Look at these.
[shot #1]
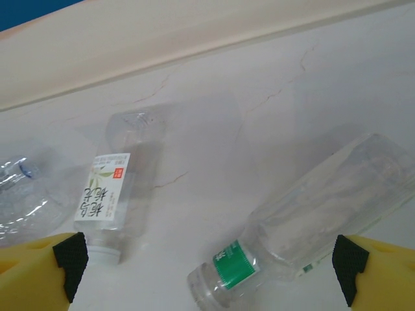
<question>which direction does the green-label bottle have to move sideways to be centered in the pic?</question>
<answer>left</answer>
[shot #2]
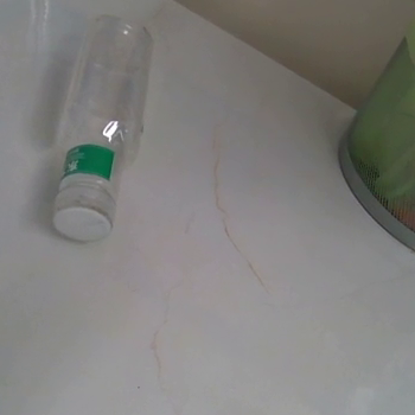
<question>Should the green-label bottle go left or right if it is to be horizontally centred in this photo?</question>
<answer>right</answer>
